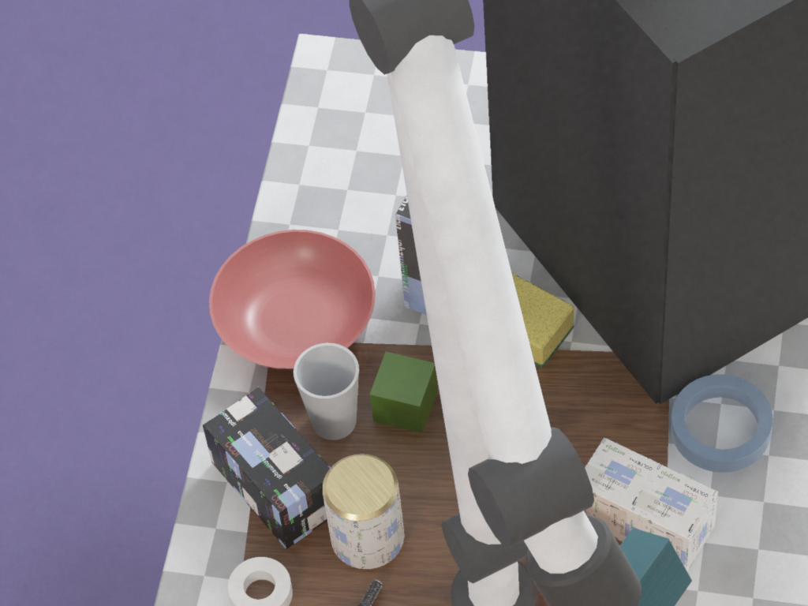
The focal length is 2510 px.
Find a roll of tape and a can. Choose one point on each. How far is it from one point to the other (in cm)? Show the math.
Roll of tape: pixel (259, 572), depth ≈ 250.3 cm
Can: pixel (364, 511), depth ≈ 242.6 cm
Gap across the image ≈ 12.5 cm
Depth gap = 250.3 - 242.6 = 7.7 cm
Straight-line distance = sqrt(gap across the image^2 + depth gap^2) = sqrt(12.5^2 + 7.7^2) = 14.7 cm
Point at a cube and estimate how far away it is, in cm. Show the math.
Location: (404, 392)
Opposite edges: (395, 426), (412, 357)
Span in pixels = sqrt((412 - 395)^2 + (426 - 357)^2) = 71 px
Actual span ≈ 7.5 cm
Distance = focal length * actual span / span in pixels = 2510 * 7.5 / 71 = 265.1 cm
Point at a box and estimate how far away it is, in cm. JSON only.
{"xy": [650, 499], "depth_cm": 245.7}
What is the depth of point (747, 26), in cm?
215.3
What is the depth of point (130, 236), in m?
3.643
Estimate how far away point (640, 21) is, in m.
2.161
